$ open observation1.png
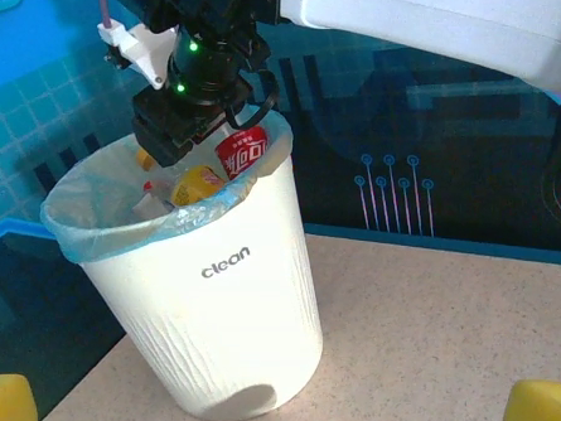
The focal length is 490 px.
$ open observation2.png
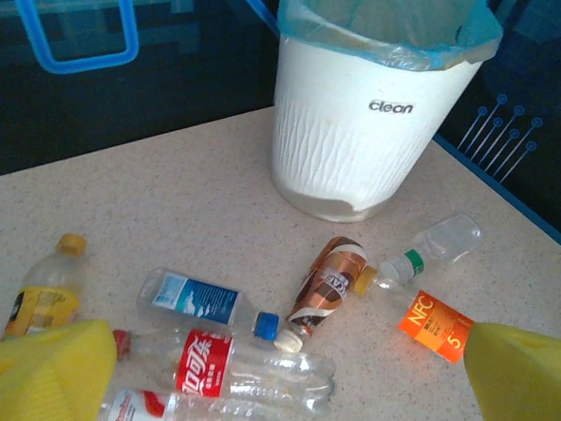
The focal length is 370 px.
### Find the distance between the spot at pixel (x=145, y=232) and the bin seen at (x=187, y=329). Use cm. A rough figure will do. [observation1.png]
The distance is about 12 cm.

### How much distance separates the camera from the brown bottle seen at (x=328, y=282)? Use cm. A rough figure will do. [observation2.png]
It's 45 cm away.

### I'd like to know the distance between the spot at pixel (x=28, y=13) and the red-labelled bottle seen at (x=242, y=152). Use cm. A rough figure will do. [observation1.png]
That's roughly 34 cm.

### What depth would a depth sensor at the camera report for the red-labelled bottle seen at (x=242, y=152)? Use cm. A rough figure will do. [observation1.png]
About 53 cm from the camera.

